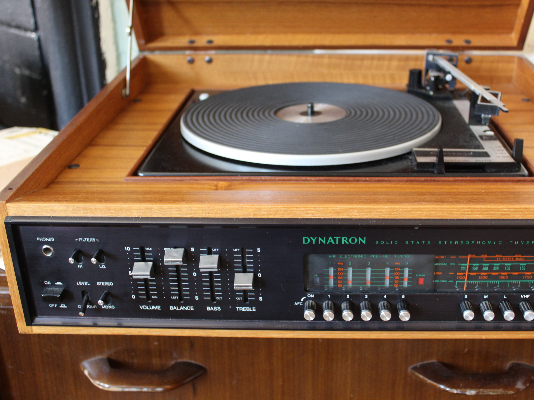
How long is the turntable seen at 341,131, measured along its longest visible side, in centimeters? It's 35.0 cm long.
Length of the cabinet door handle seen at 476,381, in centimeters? 11.9 cm end to end.
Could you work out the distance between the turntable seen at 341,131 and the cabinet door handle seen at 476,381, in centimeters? ~27.6 cm
